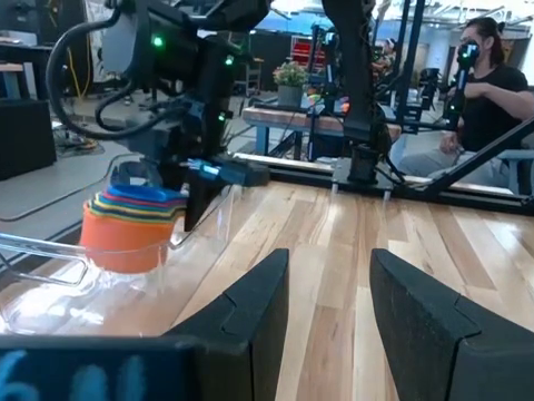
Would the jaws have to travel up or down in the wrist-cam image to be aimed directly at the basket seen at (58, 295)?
Down.
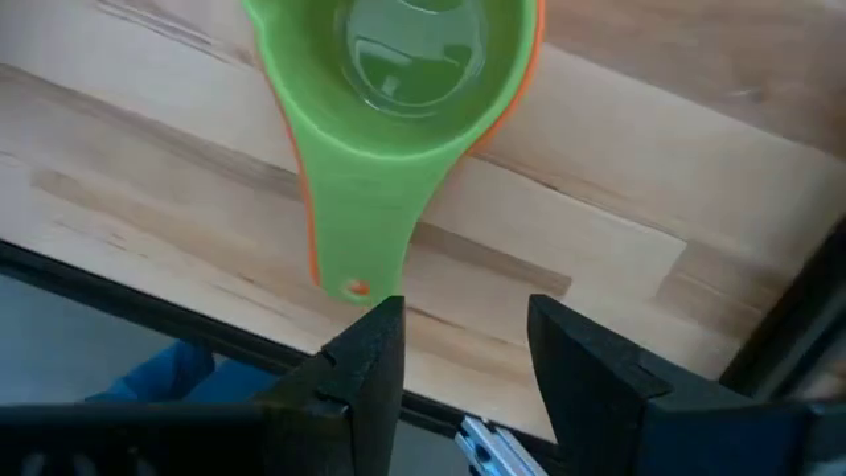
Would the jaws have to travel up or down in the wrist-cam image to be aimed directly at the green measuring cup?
Up.
